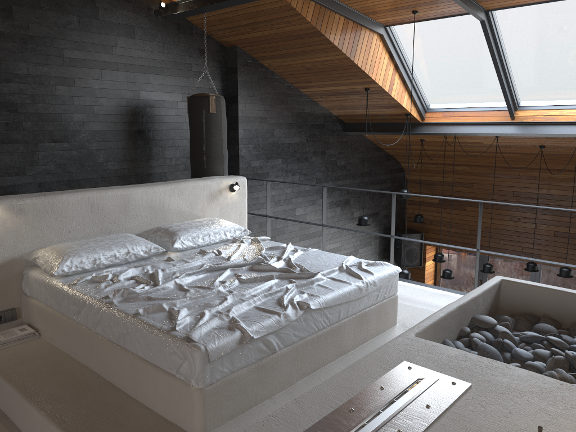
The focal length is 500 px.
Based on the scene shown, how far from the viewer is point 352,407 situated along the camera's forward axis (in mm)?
1822

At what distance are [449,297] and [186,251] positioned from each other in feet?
8.23

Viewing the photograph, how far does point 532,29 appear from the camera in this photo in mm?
5626

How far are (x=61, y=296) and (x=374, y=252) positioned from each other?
7218mm

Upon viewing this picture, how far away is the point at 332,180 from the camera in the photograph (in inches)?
327

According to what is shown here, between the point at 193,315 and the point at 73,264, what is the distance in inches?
46.5

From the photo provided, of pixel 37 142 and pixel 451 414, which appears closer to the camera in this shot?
pixel 451 414

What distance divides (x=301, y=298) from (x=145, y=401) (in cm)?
98

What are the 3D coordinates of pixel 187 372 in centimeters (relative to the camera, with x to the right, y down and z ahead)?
(-46, 72, 227)

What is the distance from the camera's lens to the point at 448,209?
972 centimetres

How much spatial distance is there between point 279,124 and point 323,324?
4757 millimetres

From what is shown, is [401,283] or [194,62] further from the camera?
[194,62]

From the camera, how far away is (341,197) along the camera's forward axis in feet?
28.1

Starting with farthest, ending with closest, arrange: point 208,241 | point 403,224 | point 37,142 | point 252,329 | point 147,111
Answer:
1. point 403,224
2. point 147,111
3. point 37,142
4. point 208,241
5. point 252,329

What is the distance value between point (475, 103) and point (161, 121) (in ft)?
14.1

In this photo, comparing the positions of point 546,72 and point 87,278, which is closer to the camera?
point 87,278

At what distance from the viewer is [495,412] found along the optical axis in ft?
5.92

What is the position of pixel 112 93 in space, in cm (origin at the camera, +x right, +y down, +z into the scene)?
(-191, -132, 542)

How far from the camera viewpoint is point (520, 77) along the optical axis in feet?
20.7

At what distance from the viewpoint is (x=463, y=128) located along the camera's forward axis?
711 centimetres

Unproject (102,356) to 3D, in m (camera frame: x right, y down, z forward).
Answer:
(-1.04, 0.79, 2.79)

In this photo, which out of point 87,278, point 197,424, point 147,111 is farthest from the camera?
point 147,111

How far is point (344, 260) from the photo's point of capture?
354 cm
